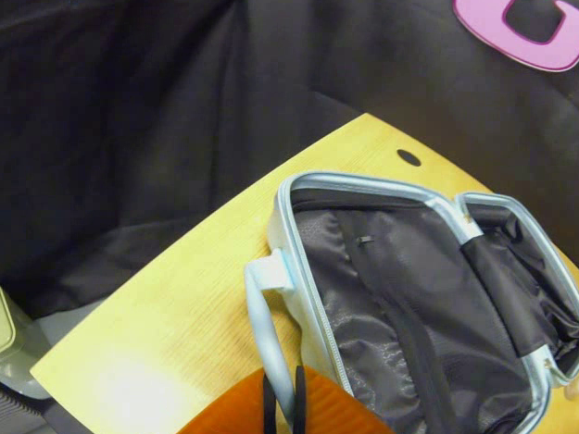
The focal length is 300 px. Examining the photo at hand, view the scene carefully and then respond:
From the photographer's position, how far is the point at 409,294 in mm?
250

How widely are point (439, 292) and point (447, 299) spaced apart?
0.012m

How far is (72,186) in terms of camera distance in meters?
0.524

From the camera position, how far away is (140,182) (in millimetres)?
698

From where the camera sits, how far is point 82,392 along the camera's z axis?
0.426ft

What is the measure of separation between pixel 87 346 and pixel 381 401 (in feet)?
0.715

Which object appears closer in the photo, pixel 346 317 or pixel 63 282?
pixel 346 317

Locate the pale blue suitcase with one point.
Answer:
(293, 219)

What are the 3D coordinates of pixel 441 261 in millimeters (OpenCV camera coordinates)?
(163, 50, 285)

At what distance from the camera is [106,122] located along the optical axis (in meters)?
0.518

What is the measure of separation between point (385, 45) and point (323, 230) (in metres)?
0.566

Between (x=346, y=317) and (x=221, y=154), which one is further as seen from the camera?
(x=221, y=154)

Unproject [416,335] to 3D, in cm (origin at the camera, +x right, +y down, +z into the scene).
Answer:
(10.6, 10.9, 21.1)

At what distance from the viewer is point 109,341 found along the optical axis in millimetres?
164

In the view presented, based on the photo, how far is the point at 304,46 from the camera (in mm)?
623

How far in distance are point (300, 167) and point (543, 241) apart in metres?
0.438

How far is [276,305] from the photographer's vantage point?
22.4 centimetres

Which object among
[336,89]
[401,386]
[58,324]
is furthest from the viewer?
[336,89]

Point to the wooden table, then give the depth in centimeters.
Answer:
(163, 330), 18.5 centimeters
